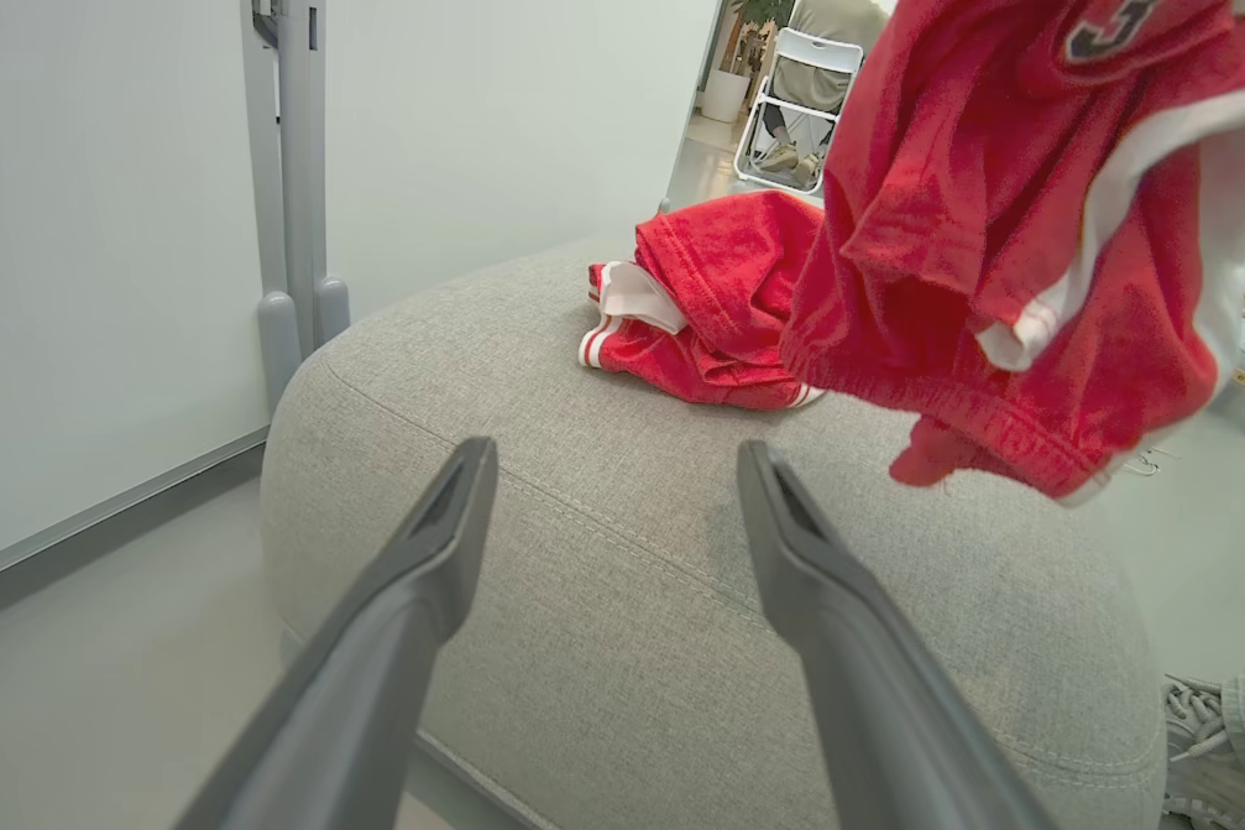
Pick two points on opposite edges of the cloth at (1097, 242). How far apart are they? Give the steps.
True size ≈ 13.2 cm
Edge pixels: (838, 134), (1240, 302)
Apparent size = √((1240 - 838)² + (302 - 134)²) = 436 px
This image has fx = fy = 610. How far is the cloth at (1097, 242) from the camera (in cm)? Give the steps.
Distance = focal length · true size / apparent size = 610 · 13.2 / 436 = 18.5 cm
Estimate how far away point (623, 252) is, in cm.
54.9
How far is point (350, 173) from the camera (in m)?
0.632
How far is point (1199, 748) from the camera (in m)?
0.547
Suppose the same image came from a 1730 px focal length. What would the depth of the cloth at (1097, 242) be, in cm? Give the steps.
Distance = focal length · true size / apparent size = 1730 · 13.2 / 436 = 52.4 cm
